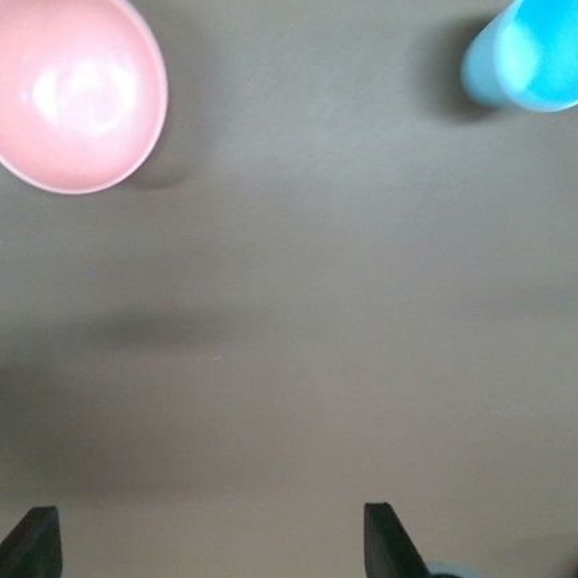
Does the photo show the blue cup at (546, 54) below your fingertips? No
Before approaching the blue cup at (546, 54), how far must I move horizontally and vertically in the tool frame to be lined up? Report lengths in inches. Right: 8.9 inches, up: 8.9 inches
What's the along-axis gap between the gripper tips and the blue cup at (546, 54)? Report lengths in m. Around 0.228 meters
